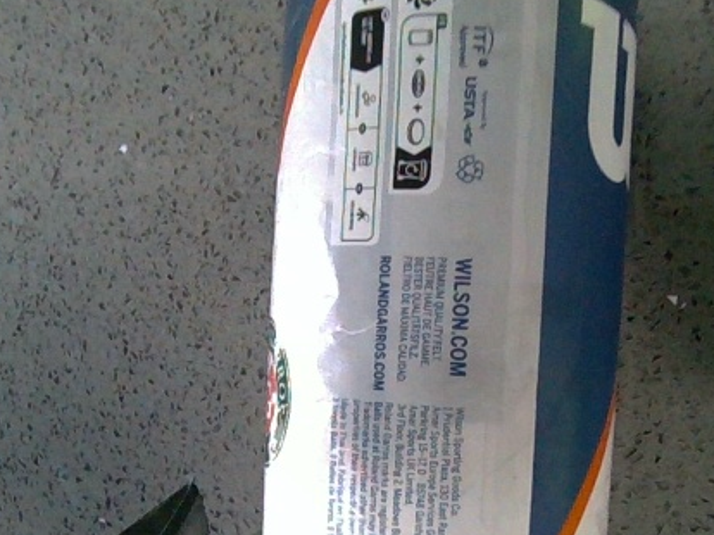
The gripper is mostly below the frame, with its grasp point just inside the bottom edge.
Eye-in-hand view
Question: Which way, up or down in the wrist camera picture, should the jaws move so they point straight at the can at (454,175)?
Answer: up

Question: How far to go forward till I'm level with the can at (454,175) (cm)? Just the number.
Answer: 3.8

